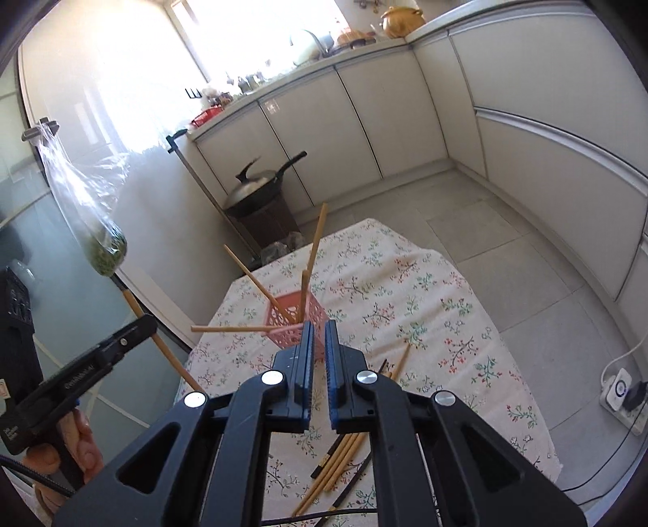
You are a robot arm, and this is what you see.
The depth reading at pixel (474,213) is 86.9 centimetres.
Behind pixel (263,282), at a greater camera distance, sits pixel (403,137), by 47.3 centimetres.
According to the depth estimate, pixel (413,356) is 32.4 centimetres from the camera.
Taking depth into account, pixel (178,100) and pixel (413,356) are 159.4 centimetres apart.
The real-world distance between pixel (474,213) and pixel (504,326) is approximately 54.2 centimetres.
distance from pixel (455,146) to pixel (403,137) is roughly 27.4 centimetres
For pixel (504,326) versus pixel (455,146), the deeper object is pixel (455,146).
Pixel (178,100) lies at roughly 101.7 centimetres from the camera.
